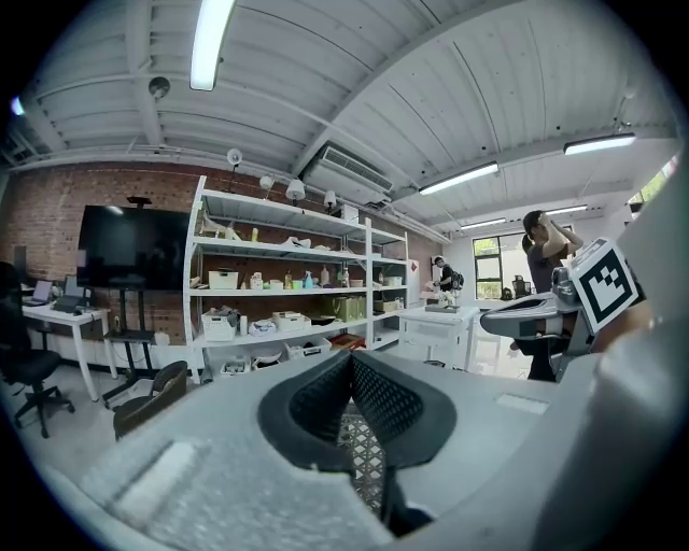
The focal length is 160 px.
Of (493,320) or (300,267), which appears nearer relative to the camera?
(493,320)

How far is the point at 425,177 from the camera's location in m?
2.384

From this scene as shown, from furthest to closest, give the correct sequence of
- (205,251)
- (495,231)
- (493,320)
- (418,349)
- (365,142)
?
(495,231) → (418,349) → (365,142) → (205,251) → (493,320)

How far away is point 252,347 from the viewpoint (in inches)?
66.53

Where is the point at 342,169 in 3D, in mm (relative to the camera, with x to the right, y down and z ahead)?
(-54, -1340, 1918)

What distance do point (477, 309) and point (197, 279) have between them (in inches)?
103.94

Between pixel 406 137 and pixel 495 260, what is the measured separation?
547.0cm

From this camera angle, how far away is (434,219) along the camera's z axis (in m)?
4.117

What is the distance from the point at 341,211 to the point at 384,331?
2.114 m

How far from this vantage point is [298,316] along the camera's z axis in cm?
152.9

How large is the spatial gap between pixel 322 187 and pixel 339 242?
900 mm

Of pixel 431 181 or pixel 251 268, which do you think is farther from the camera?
pixel 431 181

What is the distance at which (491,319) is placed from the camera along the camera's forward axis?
0.170 meters

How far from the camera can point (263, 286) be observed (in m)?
1.459

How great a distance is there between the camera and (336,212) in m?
2.142

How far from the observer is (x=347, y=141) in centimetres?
173.3

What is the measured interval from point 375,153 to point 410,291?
2.242 m

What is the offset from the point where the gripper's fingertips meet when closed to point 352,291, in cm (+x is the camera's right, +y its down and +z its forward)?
(6.0, 17.7, 186.0)

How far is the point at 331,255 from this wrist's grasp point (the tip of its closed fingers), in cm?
170.9

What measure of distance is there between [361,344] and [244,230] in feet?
6.938

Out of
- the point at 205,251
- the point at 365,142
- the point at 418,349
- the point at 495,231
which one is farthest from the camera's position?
the point at 495,231

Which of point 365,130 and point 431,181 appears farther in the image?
point 431,181

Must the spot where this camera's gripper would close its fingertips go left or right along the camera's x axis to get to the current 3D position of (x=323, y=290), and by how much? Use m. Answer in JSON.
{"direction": "left", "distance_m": 0.258}

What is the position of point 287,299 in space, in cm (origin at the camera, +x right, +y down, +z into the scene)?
(-77.1, 36.0, 204.4)

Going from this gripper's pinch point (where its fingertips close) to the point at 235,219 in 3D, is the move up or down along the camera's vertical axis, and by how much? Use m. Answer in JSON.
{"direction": "up", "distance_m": 0.673}

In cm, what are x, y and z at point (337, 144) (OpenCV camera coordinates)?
(-12.3, -164.5, 178.5)

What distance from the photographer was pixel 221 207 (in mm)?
1305
